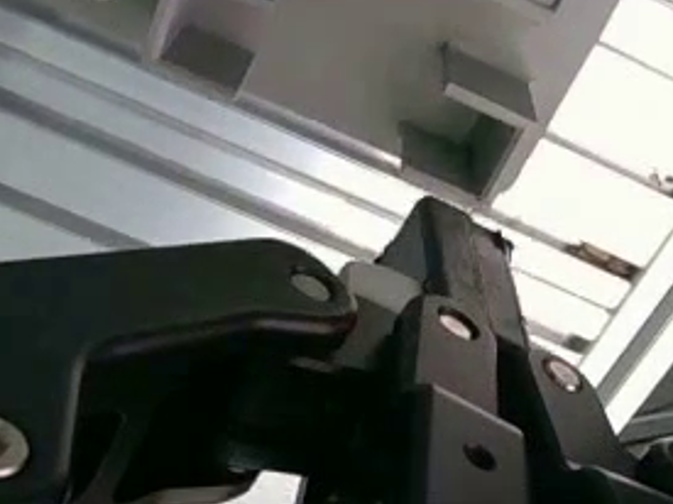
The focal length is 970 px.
[request] Is the spot at pixel (133,155) in front of the spot at pixel (485,458), as seen from the camera?
A. No
B. Yes
[reply] A. No
[request] What depth would a depth sensor at the camera report for the spot at pixel (341,8)?
A. 34 centimeters
B. 22 centimeters
[reply] A. 34 centimeters
[request] From the camera, how far is the spot at pixel (174,50)?
A. 9 centimeters
B. 65 centimeters
C. 33 centimeters
D. 17 centimeters
[reply] C. 33 centimeters
[request] Measure how far the spot at pixel (197,64) and the spot at pixel (488,15) are from each other.
A. 17 centimeters
B. 10 centimeters
[reply] B. 10 centimeters
[request] At what distance from the camera does the spot at pixel (197,64) appear?
A. 66 centimeters
B. 16 centimeters
C. 8 centimeters
D. 33 centimeters
[reply] D. 33 centimeters
[request] The spot at pixel (554,346) or the spot at pixel (488,15), which one's closer?
A. the spot at pixel (488,15)
B. the spot at pixel (554,346)
[reply] A. the spot at pixel (488,15)
